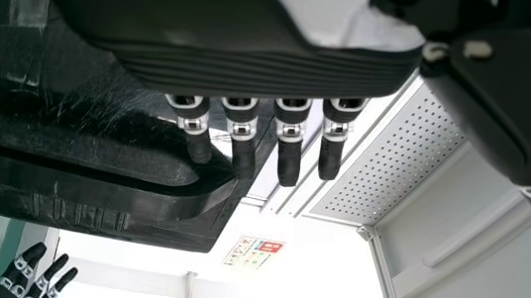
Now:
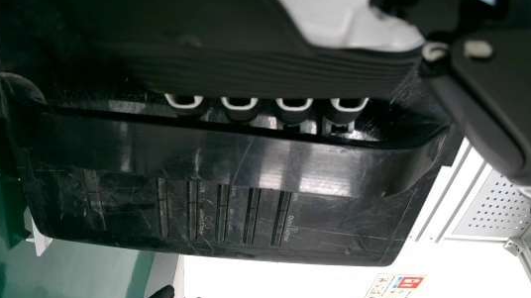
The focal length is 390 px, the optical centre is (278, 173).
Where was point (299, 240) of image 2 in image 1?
[135, 229]
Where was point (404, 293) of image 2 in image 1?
[264, 256]
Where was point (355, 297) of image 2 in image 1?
[218, 253]
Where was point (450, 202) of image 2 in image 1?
[310, 185]
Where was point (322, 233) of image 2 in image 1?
[151, 227]
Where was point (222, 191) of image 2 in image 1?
[78, 192]
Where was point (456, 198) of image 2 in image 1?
[316, 182]
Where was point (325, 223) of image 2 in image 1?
[153, 221]
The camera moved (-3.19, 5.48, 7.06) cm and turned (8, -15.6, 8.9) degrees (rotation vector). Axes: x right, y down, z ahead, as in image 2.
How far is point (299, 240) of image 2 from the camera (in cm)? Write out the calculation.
Match in image 1: (135, 229)
Lens distortion: too large to triangulate
Depth ≈ 22.0 cm
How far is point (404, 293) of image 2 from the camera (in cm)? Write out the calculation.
Match in image 1: (264, 256)
Lens distortion: too large to triangulate
Depth ≈ 97.5 cm
